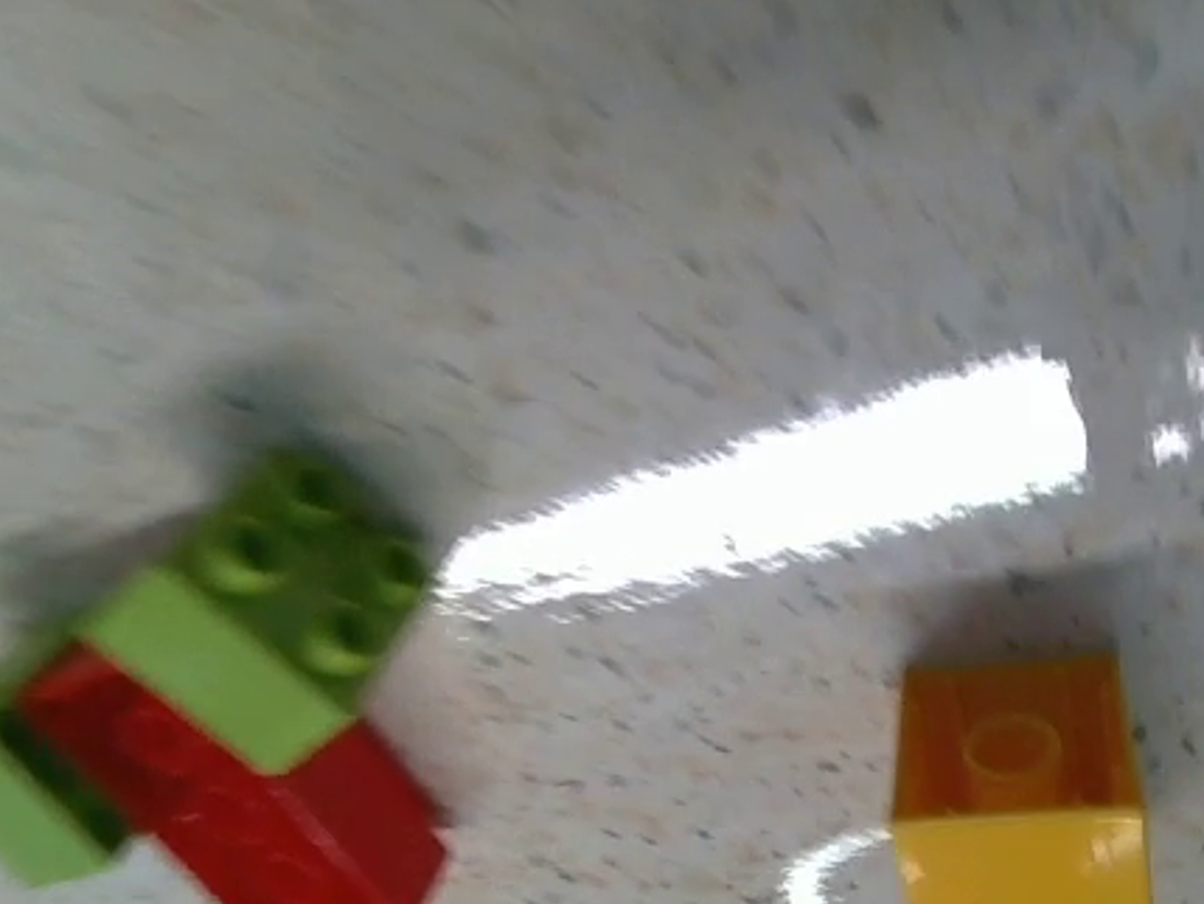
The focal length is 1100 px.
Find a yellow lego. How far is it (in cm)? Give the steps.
Pixel: (1020, 826)
Edges: (893, 839), (1146, 825)
Size in the image = √((1146 - 893)² + (839 - 825)²) = 253 px
Physical size ≈ 3.1 cm
Depth = focal length × physical size / size in the image = 1100 × 3.1 / 253 = 13.5 cm
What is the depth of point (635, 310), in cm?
14.0
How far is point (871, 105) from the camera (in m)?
0.123
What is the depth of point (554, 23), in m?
0.123
